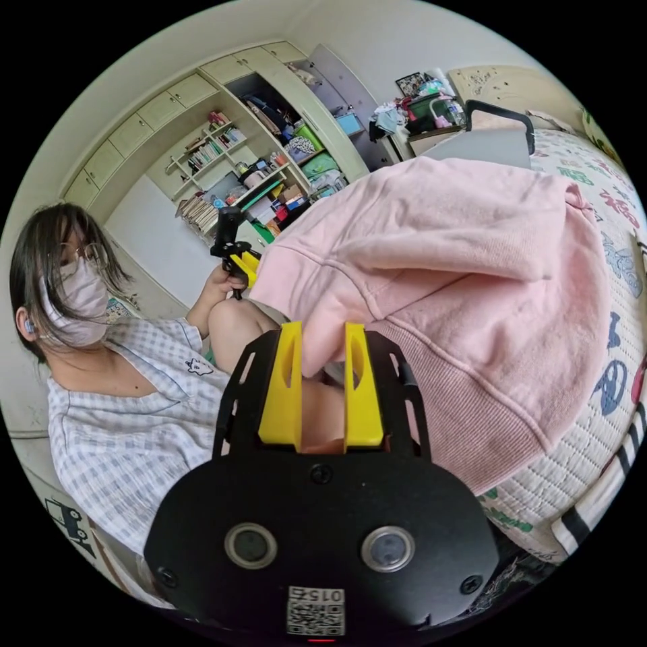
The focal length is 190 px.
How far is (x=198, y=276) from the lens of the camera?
229.6cm

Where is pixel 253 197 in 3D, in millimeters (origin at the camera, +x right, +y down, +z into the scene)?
(-817, -1481, 1799)

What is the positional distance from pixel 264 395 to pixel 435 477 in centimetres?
6.8

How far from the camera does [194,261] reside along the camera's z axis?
217.9cm

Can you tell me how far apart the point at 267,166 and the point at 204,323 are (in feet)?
7.507

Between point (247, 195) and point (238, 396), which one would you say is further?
point (247, 195)

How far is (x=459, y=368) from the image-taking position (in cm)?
11.0

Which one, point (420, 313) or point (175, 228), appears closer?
point (420, 313)

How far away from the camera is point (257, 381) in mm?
78

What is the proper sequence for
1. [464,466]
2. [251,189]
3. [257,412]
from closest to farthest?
[257,412], [464,466], [251,189]

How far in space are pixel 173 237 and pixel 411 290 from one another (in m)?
2.961

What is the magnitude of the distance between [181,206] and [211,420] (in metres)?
2.223

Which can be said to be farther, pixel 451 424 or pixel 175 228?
pixel 175 228

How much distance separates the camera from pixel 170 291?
2.195m

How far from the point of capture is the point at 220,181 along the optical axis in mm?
1745

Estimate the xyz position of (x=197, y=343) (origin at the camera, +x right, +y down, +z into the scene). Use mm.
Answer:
(-360, 48, 464)

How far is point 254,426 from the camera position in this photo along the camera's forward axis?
61 mm

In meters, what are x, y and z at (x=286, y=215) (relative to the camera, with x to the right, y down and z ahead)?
(-0.489, -1.424, 2.174)

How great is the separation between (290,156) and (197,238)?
1.576 meters

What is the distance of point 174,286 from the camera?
218.7cm

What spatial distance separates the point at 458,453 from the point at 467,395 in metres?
0.049

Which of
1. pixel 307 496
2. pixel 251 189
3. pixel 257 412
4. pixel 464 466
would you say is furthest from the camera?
pixel 251 189

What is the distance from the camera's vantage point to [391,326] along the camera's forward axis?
161mm
